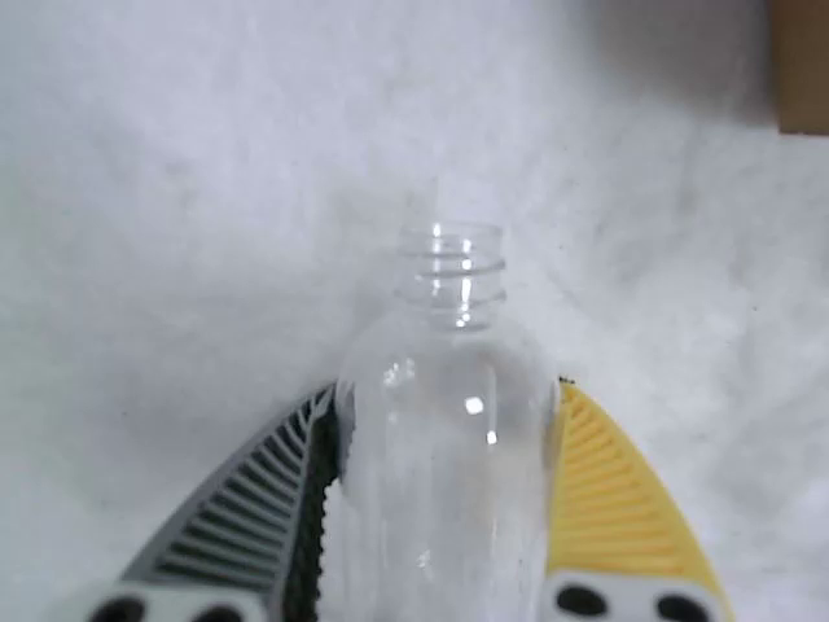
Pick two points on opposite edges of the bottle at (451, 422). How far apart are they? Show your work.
Real span ~ 5.0 cm
Edges: (340, 422), (548, 422)
Span in the image = 548 - 340 = 208 px
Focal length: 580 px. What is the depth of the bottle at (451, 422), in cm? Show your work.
Distance = focal length * real span / span in the image = 580 * 5.0 / 208 = 13.9 cm
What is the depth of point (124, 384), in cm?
13.8
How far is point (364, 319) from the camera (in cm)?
13.2
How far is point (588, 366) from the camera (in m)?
0.130
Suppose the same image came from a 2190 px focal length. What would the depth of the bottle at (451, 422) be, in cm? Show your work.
Distance = focal length * real span / span in the image = 2190 * 5.0 / 208 = 52.6 cm
